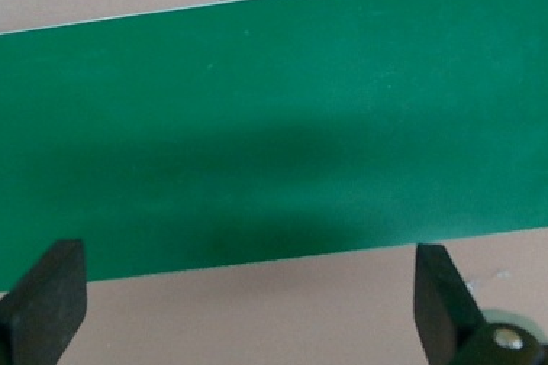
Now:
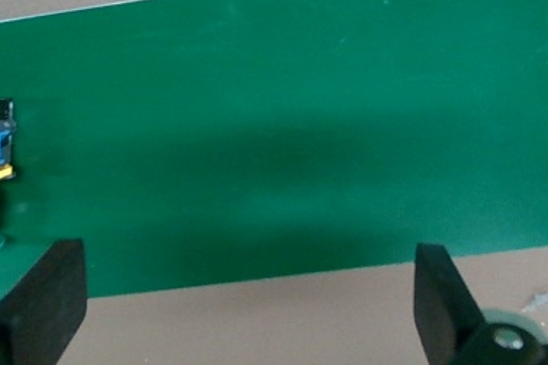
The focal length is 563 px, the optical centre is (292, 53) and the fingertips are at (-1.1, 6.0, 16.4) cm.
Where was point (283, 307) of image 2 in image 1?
[251, 291]
